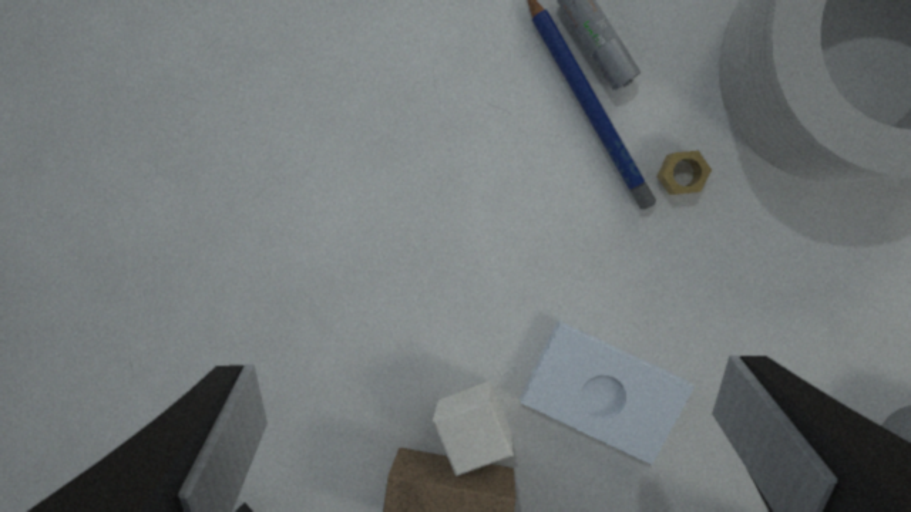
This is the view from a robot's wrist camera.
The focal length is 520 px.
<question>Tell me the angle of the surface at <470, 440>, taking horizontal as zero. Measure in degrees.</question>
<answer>0</answer>
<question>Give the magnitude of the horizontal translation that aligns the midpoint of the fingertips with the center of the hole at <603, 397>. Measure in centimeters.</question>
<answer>7.6</answer>
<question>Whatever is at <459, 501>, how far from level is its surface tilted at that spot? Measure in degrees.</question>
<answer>0</answer>
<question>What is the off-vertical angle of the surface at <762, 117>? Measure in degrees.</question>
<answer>0</answer>
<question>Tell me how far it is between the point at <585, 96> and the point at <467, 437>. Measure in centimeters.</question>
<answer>16.8</answer>
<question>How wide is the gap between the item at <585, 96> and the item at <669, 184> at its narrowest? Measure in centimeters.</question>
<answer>0.7</answer>
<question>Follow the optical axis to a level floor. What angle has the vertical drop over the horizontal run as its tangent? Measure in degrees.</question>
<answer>83</answer>
